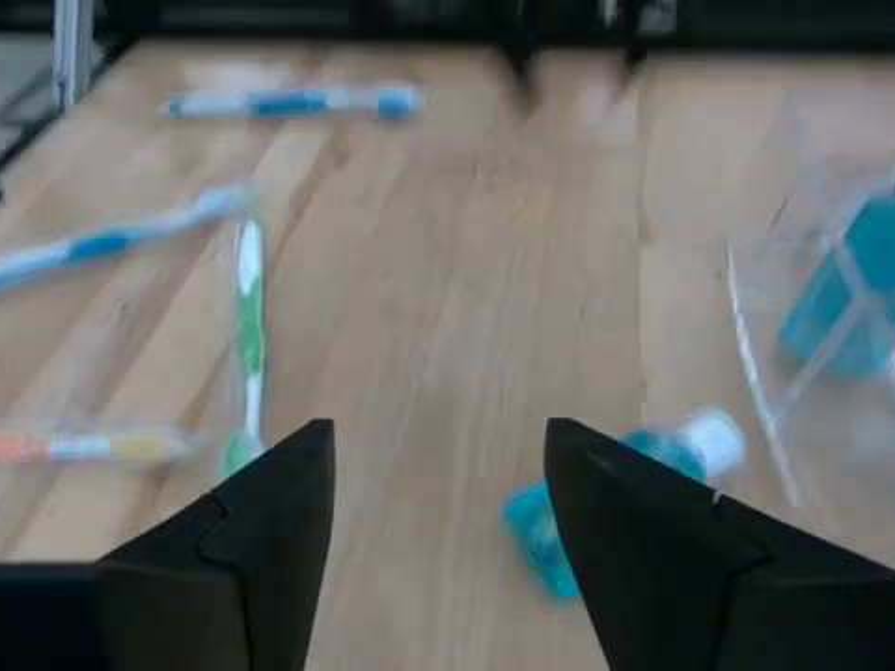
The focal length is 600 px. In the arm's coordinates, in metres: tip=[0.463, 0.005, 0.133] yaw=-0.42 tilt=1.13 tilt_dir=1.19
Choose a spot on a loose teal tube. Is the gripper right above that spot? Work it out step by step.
Loose teal tube: pixel (537, 539)
Spot straight below the gripper: (449, 654)
Offset right in the image ≈ 0.033 m
Offset up in the image ≈ 0.030 m
Image right, in the arm's axes = (cos(yaw), sin(yaw)) = (cos(-0.42), sin(-0.42)) = (0.913, -0.408)
Image up, in the arm's axes = (-sin(yaw), cos(yaw)) = (0.408, 0.913)
Move = offset right * image right + offset up * image up = 0.033 * (0.913, -0.408) + 0.030 * (0.408, 0.913) = (0.042, 0.014) m
Goal = tip + move = (0.463, 0.005) + (0.042, 0.014) = (0.505, 0.019) m
Length of the move = sqrt(0.042^2 + 0.014^2) = 0.044 m
Lined up (within 0.02 m)? 0.044 >= 0.02, so no
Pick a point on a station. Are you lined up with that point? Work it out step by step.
Station: pixel (853, 355)
Spot straight below the gripper: (449, 654)
Offset right in the image ≈ 0.172 m
Offset up in the image ≈ 0.102 m
Image right, in the arm's axes = (cos(yaw), sin(yaw)) = (cos(-0.42), sin(-0.42)) = (0.913, -0.408)
Image up, in the arm's axes = (-sin(yaw), cos(yaw)) = (0.408, 0.913)
Move = offset right * image right + offset up * image up = 0.172 * (0.913, -0.408) + 0.102 * (0.408, 0.913) = (0.199, 0.023) m
Goal = tip + move = (0.463, 0.005) + (0.199, 0.023) = (0.662, 0.028) m
Length of the move = sqrt(0.199^2 + 0.023^2) = 0.200 m
Lined up (within 0.02 m)? 0.200 >= 0.02, so no
